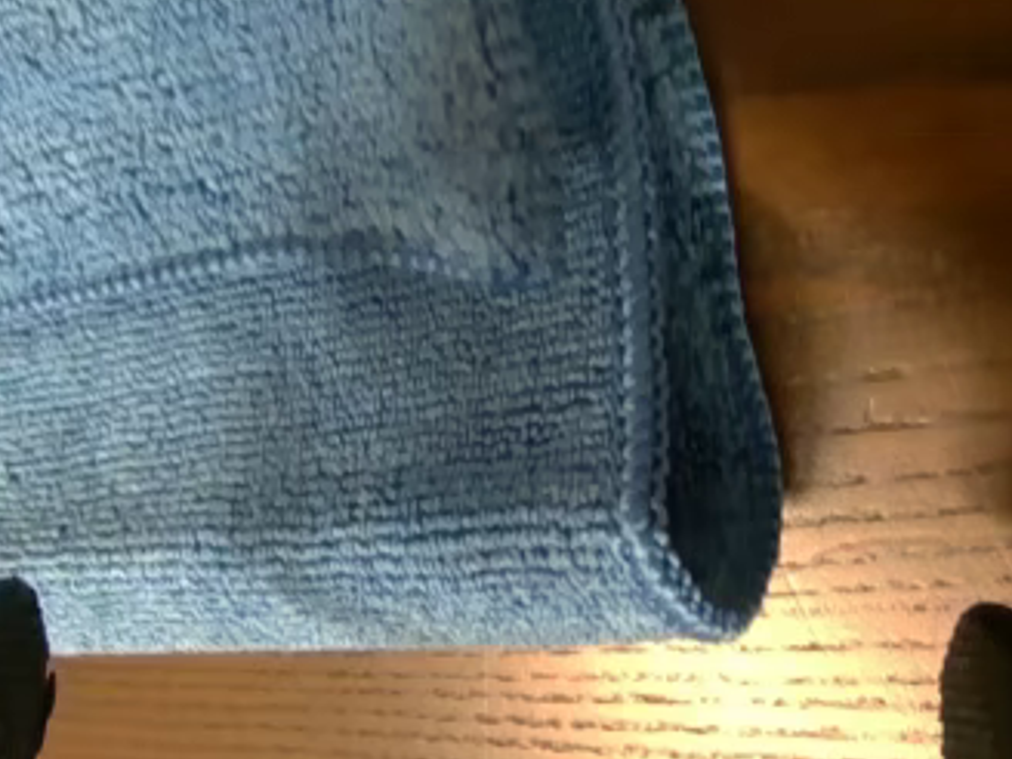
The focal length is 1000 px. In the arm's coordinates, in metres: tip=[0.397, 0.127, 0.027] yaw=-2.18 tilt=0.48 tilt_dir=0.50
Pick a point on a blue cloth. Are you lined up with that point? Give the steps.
Blue cloth: at (124, 223)
Where the gripper would land: (528, 626)
Error right in the image ≈ -0.066 m
Error up in the image ≈ 0.037 m
Image right, in the arm's axes = (cos(yaw), sin(yaw)) = (cos(-2.18), sin(-2.18)) = (-0.572, -0.820)
Image up, in the arm's axes = (-sin(yaw), cos(yaw)) = (0.820, -0.572)
Move = error right × image right + error up × image up = -0.066 × (-0.572, -0.820) + 0.037 × (0.820, -0.572) = (0.068, 0.033) m
Target = tip + move = (0.397, 0.127) + (0.068, 0.033) = (0.465, 0.160) m
Length of the move = √(0.068² + 0.033²) = 0.076 m
Lined up (within 0.02 m)? 0.076 ≥ 0.02, so no
